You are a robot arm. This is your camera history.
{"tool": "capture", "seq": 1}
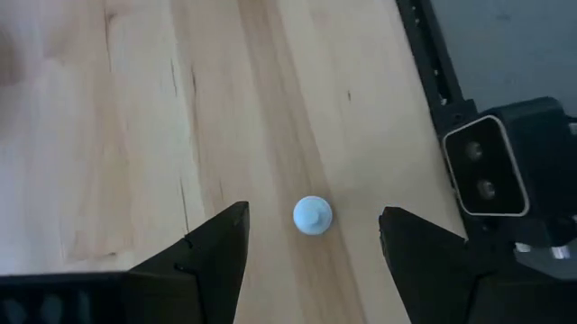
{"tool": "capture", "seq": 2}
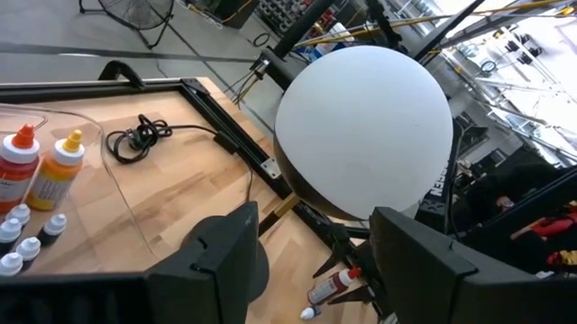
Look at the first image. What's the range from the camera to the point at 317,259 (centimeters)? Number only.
16.2

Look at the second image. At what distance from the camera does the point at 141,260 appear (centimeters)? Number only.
38.8

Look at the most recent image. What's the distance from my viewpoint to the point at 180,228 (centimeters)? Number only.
46.6

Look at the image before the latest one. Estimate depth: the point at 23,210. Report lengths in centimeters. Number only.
17.9

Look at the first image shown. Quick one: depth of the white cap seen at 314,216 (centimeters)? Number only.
13.3

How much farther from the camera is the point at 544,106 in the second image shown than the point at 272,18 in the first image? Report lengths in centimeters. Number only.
383.5

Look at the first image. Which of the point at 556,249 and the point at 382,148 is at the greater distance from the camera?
point at 382,148

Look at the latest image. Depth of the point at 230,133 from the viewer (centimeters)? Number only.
72.4

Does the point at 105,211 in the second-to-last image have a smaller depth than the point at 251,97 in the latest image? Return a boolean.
true

